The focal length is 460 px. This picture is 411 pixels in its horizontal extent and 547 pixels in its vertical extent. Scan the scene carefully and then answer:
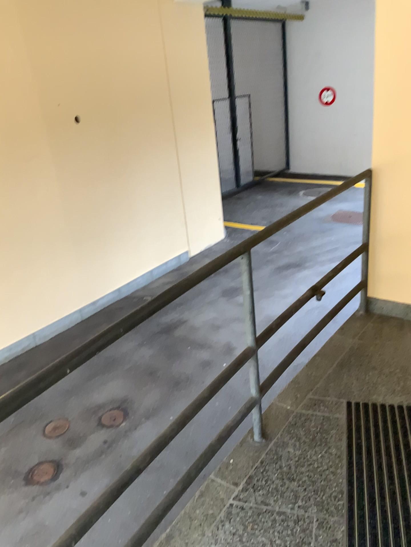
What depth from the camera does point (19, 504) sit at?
290cm

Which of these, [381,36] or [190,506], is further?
[381,36]

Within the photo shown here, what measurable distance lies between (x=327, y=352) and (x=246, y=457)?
0.91 metres

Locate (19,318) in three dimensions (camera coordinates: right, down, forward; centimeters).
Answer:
(-189, 52, 465)

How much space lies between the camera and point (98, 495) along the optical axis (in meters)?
1.65

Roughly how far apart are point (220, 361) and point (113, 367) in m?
0.98

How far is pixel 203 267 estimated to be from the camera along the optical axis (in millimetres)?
1502

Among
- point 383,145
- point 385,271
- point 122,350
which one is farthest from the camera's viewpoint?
point 122,350

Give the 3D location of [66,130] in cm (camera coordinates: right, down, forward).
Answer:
(-144, -143, 475)

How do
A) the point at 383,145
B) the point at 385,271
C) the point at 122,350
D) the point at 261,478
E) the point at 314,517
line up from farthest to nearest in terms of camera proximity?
the point at 122,350 → the point at 385,271 → the point at 383,145 → the point at 261,478 → the point at 314,517

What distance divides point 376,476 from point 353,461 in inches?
4.1

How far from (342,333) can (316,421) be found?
2.84ft

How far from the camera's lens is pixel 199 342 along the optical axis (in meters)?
4.54

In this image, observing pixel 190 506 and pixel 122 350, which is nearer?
pixel 190 506

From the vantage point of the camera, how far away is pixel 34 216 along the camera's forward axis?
4617 millimetres

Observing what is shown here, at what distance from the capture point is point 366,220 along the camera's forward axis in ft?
9.38

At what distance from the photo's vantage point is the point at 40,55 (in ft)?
14.4

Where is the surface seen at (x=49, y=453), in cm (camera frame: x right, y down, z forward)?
(-114, 137, 335)

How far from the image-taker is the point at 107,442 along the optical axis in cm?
344

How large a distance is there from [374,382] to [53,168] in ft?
12.4

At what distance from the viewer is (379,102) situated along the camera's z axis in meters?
2.58

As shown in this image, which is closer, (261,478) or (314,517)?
(314,517)

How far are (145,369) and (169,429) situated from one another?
2745mm
